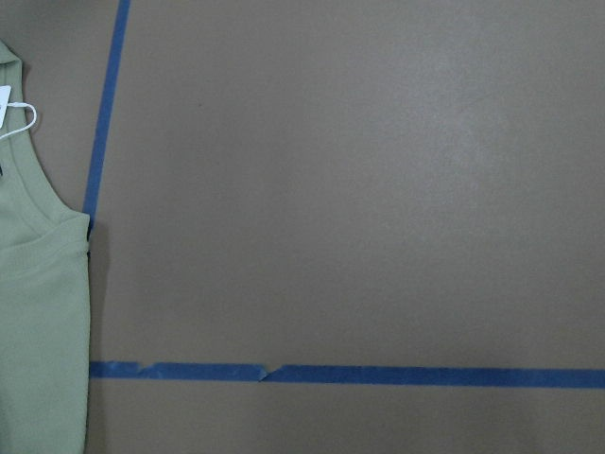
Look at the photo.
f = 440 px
Q: What's the distance to the point at (497, 281) from the camera position? Round it.
A: Roughly 26 cm
Q: What's farther from the viewpoint: the point at (495, 33) or the point at (357, 370)?
A: The point at (495, 33)
Q: Which is more close to camera, the point at (167, 412) or the point at (340, 34)?
A: The point at (167, 412)
Q: Now find how far the point at (357, 370) is from the point at (497, 281). Round it.
A: Roughly 10 cm
Q: Straight-line distance, the point at (340, 34) to the point at (222, 253)? Round it.
A: Roughly 18 cm
Q: For this image, determine the depth of the point at (222, 253). Round it.
A: Roughly 28 cm
Q: What's the range from the camera to the point at (522, 142)? Round it.
A: Roughly 28 cm
